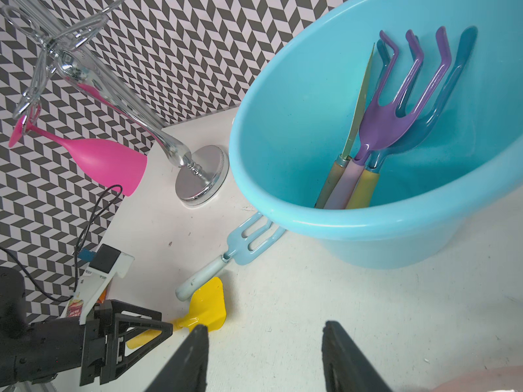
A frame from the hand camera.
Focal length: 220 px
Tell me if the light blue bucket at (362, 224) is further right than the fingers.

yes

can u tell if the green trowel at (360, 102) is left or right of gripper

right

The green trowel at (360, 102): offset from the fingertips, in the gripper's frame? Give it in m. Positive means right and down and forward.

0.11, -0.08, 0.19

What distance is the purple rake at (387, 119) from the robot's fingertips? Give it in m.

0.22

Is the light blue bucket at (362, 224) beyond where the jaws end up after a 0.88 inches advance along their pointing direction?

yes

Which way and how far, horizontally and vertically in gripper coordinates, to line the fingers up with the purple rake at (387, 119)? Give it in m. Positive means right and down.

0.13, -0.06

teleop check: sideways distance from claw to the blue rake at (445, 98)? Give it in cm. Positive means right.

16

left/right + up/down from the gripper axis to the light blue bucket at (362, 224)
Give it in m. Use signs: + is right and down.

0.05, -0.03

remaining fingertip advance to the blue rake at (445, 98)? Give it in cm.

14

